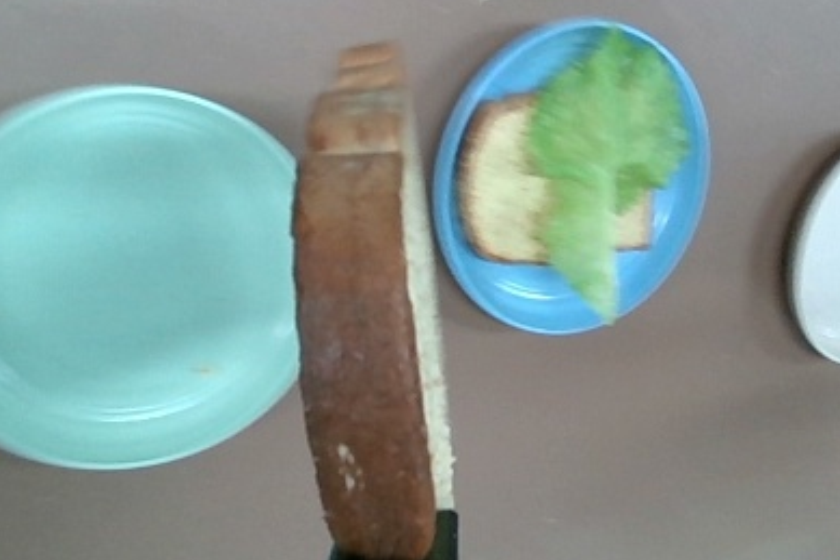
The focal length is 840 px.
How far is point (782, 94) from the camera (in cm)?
61.6
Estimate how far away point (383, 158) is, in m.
0.128
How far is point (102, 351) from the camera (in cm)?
43.8
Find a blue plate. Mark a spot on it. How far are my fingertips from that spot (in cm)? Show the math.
Where the fingertips would meet: pixel (397, 557), depth ≈ 16.4 cm
Blue plate: pixel (93, 273), depth ≈ 42.6 cm
Ahead = object depth - fingertip depth = 42.6 - 16.4 = 26.2 cm
Right of the fingertips ≈ -17.2 cm
Down from the fingertips ≈ -4.6 cm
Total distance = √(ahead² + right² + down²) = √(26.2² + (-17.2)² + (-4.6)²) = 31.7 cm
